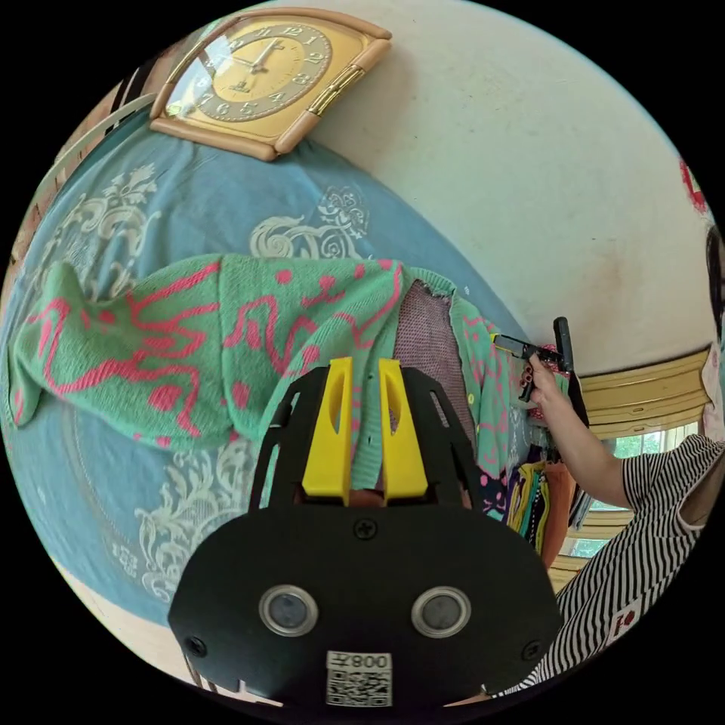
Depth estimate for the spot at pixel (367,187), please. 13.8 in
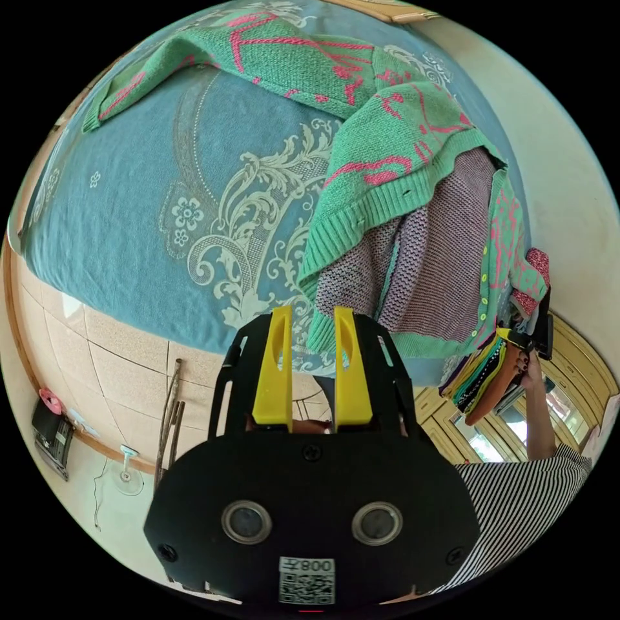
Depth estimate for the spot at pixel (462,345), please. 17.8 in
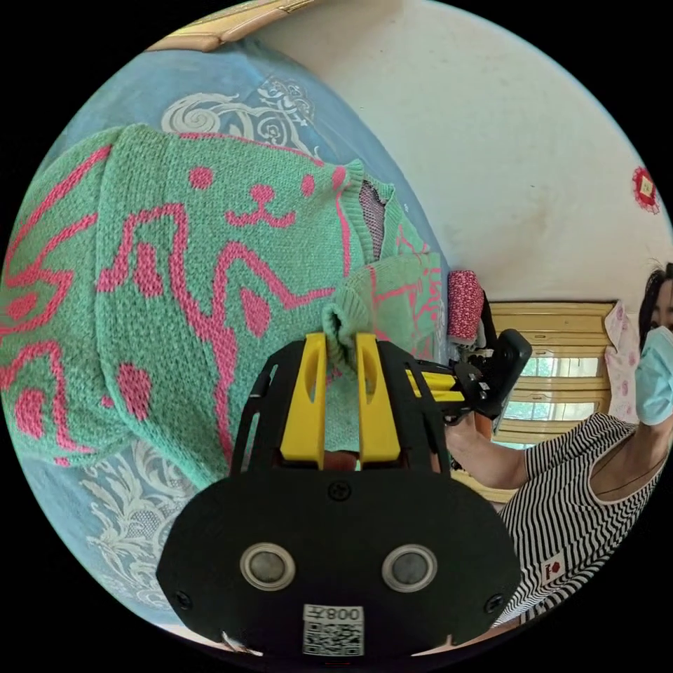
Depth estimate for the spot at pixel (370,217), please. 10.3 in
